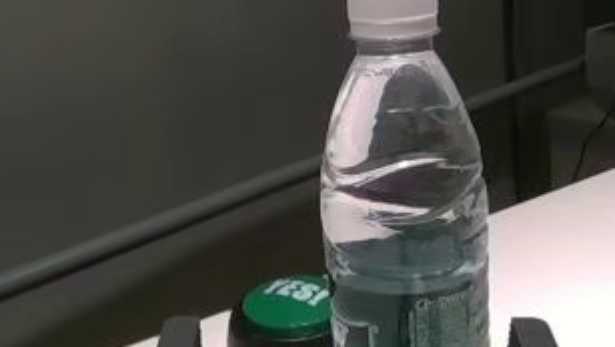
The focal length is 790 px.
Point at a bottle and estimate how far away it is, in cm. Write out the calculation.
Location: (403, 187)
Endpoints: (326, 239), (486, 235)
Size in the image = √((486 − 326)² + (239 − 235)²) = 160 px
Real size ≈ 5.9 cm
Depth = focal length × real size / size in the image = 790 × 5.9 / 160 = 29.1 cm
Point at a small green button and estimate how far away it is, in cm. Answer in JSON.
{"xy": [287, 307], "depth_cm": 44.4}
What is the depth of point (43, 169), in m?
0.91
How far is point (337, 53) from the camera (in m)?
1.20
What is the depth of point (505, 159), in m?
1.55
